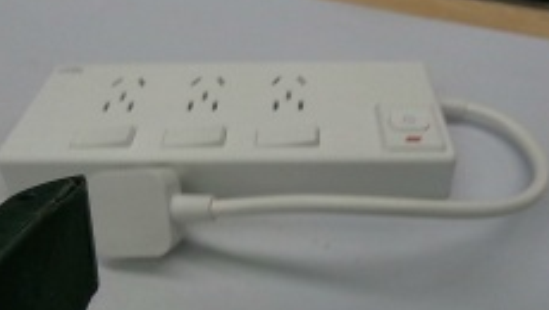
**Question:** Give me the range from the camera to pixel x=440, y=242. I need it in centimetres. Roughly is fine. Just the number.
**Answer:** 22

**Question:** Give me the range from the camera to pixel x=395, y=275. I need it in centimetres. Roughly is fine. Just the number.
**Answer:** 21

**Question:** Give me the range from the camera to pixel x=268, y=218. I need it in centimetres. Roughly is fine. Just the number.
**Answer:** 24

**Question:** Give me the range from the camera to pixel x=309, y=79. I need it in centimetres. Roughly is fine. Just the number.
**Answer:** 28

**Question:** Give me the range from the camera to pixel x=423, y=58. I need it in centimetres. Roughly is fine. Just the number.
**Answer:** 34

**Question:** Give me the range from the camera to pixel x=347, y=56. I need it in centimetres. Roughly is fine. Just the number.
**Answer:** 35

